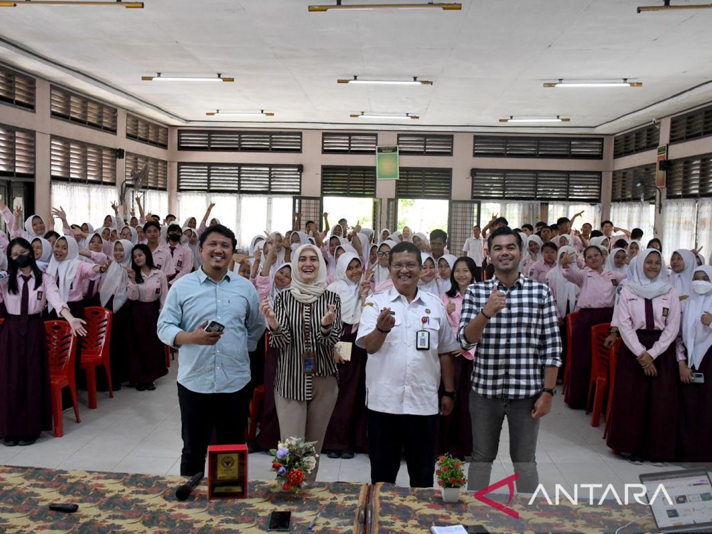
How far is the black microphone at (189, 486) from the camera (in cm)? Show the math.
Opposite edges: (200, 472), (178, 500)
True size across the view ≈ 12.6 cm
Size in the image = √((200 - 178)² + (500 - 472)²) = 36 px
Focal length ≈ 650 px
Distance from the camera = focal length × true size / size in the image = 650 × 12.6 / 36 = 227.5 cm
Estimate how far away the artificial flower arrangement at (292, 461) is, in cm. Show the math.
Opposite edges: (294, 437), (294, 492)
True size across the view ≈ 20.2 cm
Size in the image = 492 - 437 = 55 px
Distance from the camera = focal length × true size / size in the image = 650 × 20.2 / 55 = 238.7 cm
